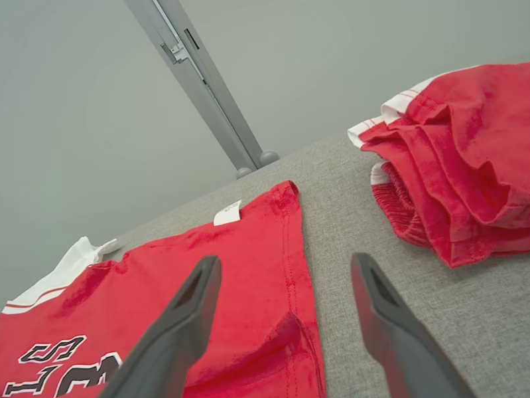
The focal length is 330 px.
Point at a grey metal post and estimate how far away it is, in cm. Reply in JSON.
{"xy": [208, 80], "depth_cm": 58.6}
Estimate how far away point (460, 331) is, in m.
0.153
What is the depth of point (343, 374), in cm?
16.4
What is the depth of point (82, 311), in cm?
30.4
